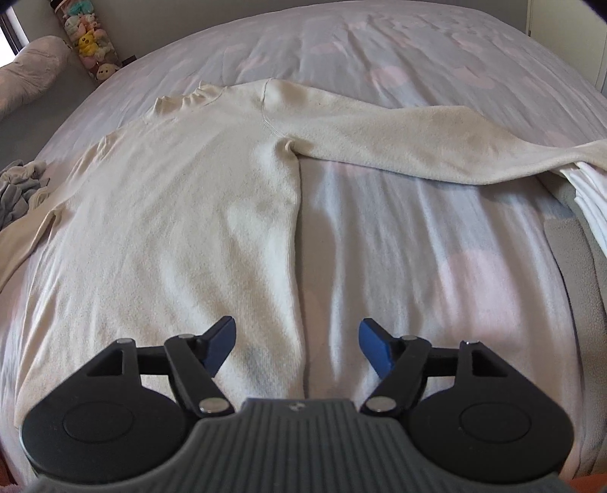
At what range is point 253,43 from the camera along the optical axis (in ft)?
1.76

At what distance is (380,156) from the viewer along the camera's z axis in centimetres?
23.8

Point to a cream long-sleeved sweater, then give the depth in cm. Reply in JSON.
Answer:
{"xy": [182, 212], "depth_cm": 26.1}

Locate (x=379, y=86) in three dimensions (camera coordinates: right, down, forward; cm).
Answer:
(10.8, -22.5, 32.1)

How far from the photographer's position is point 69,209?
1.102 ft

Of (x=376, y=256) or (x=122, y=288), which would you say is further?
(x=122, y=288)

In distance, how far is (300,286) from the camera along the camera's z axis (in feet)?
0.65

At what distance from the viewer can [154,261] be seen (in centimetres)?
23.6

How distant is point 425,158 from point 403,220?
0.07 meters

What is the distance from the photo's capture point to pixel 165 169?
305 millimetres

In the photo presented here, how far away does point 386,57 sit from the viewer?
370mm

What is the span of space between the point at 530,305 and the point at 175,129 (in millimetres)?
460

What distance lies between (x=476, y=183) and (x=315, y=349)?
0.19m

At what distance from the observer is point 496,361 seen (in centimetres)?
6.8

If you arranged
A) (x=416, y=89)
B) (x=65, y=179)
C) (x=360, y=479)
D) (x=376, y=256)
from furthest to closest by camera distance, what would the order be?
(x=65, y=179), (x=416, y=89), (x=376, y=256), (x=360, y=479)

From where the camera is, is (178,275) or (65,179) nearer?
(178,275)

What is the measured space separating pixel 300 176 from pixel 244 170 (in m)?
0.06

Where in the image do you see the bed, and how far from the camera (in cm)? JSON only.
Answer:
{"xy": [436, 266], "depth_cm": 18.5}

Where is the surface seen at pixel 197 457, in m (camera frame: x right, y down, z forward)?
(-0.018, 0.037, 0.039)
